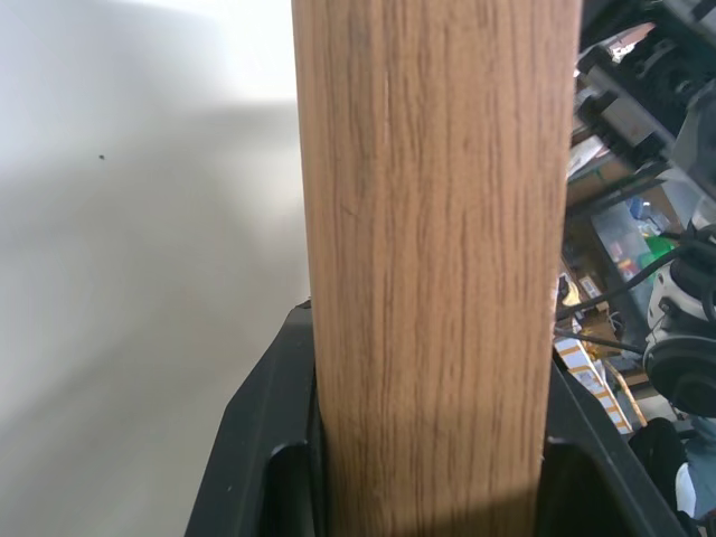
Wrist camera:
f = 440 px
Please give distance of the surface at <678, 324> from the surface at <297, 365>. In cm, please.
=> My estimate is 32cm.
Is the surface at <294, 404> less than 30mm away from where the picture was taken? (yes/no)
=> no
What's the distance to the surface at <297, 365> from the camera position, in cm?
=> Looks like 7cm.
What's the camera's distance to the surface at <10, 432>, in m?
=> The depth is 0.14m.
